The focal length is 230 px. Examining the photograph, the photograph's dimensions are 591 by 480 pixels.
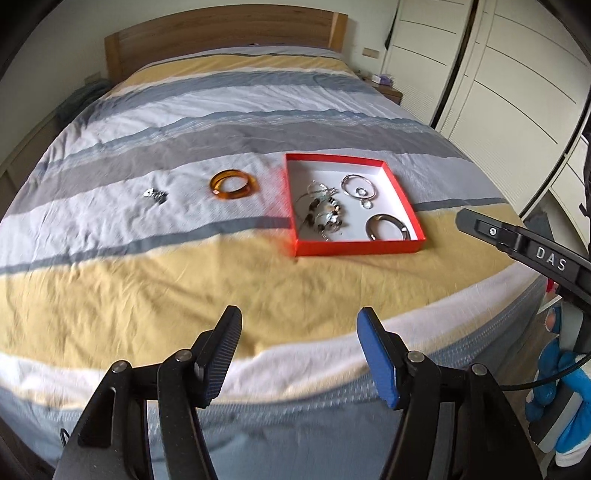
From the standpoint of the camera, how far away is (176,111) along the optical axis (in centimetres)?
60.9

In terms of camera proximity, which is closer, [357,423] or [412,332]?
[357,423]

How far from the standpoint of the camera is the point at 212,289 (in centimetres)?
26.9

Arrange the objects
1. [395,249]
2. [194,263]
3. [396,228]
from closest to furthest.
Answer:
[194,263], [395,249], [396,228]

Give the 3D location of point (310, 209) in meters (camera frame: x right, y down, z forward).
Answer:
(0.024, -0.050, 0.371)

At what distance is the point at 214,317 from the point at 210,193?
0.219 m

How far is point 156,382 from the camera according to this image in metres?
0.059

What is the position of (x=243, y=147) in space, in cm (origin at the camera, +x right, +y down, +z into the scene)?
(-11.3, -20.2, 46.6)

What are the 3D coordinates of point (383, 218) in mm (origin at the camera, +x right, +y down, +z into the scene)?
(152, -39, 382)

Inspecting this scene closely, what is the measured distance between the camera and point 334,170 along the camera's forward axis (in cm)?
44.9

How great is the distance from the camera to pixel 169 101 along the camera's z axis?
2.238 ft

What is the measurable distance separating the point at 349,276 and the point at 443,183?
407mm

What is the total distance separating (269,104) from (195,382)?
769 mm

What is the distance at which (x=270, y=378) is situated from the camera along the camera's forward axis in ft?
0.692

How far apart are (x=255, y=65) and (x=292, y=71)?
0.762 feet

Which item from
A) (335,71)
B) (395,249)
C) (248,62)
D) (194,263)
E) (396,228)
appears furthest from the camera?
(335,71)

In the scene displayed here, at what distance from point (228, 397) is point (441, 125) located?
186.2 centimetres

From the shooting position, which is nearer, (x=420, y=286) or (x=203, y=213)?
(x=420, y=286)

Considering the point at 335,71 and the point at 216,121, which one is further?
the point at 335,71

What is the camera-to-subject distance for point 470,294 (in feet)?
0.988

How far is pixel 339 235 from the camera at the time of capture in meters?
0.354

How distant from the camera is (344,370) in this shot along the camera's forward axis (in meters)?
0.223

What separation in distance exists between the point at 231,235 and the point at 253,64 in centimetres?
127.7
